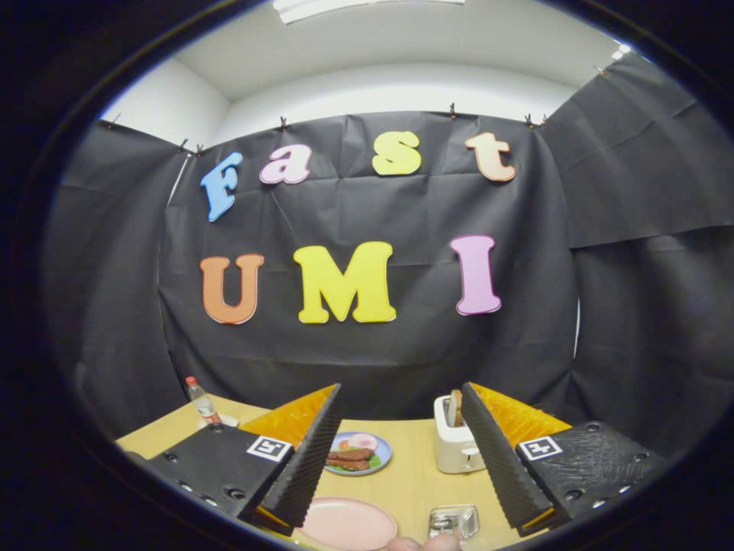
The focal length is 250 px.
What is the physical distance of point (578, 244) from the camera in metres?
0.64

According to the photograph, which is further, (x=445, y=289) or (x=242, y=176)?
(x=242, y=176)

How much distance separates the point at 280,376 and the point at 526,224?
1124 millimetres

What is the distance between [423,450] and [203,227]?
1261 mm

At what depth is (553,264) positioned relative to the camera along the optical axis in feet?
2.28

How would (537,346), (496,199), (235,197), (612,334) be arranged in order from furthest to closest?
1. (235,197)
2. (496,199)
3. (537,346)
4. (612,334)

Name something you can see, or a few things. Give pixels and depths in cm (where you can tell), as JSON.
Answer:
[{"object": "blue plate", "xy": [384, 458], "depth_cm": 44.8}, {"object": "small wire cutlery holder", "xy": [454, 520]}, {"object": "wooden table", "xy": [411, 474]}, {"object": "white toaster", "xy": [456, 446], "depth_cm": 33.3}, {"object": "pink plate", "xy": [347, 524]}, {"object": "small bottle", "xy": [202, 402]}]

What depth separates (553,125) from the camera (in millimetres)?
640

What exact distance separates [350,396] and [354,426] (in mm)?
151

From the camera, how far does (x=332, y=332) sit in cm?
82.0

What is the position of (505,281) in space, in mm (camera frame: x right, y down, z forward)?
(479, 22, 761)

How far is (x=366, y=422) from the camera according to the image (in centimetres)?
66.3

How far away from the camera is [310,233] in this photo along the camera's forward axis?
34.53 inches

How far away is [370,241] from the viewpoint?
855 mm

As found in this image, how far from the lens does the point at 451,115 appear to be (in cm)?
89.1

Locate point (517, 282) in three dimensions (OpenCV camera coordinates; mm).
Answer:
(526, 28, 755)

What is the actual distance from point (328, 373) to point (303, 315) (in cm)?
24.8

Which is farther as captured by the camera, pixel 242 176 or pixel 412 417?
pixel 242 176
